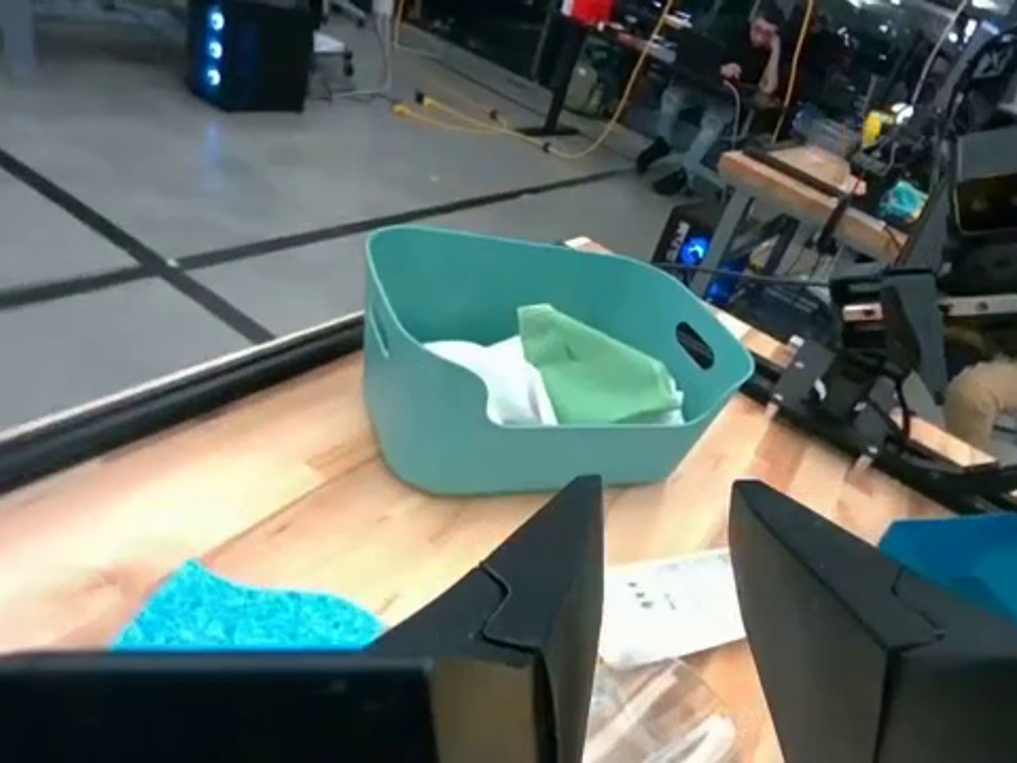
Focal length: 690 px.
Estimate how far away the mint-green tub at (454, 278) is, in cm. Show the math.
Physical size: about 28.5 cm
Edge pixels: (365, 361), (751, 361)
Size in the image = 751 - 365 = 386 px
Distance = focal length * physical size / size in the image = 690 * 28.5 / 386 = 50.9 cm
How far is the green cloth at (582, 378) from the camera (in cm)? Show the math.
Physical size: about 11.3 cm
Edge pixels: (525, 349), (657, 417)
Size in the image = sqrt((657 - 525)^2 + (417 - 349)^2) = 148 px
Distance = focal length * physical size / size in the image = 690 * 11.3 / 148 = 52.7 cm
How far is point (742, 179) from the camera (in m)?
1.969
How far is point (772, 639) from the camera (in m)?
0.086
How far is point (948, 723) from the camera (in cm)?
5.1
